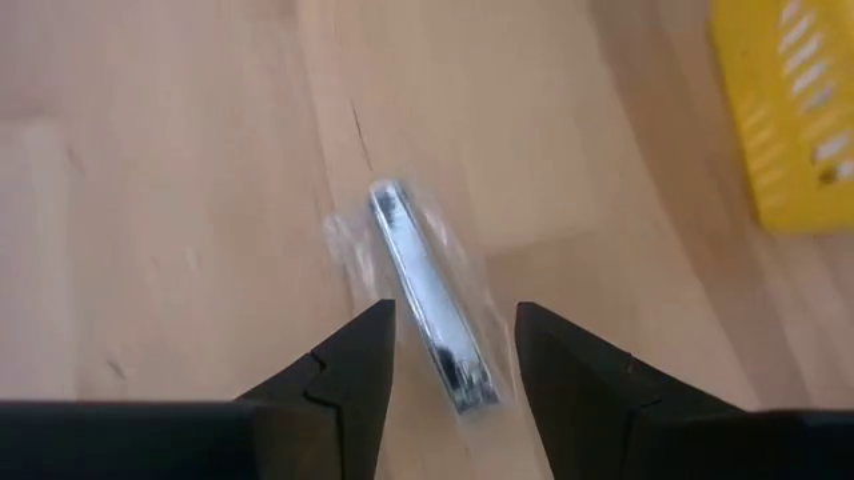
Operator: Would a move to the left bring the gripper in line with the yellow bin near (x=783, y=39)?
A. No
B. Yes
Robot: A
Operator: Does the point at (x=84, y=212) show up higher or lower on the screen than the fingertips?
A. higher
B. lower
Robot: A
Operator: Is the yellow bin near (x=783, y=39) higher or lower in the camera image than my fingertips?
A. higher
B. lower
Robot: A
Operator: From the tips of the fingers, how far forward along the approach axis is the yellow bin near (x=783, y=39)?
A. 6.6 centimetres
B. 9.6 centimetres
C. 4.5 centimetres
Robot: C
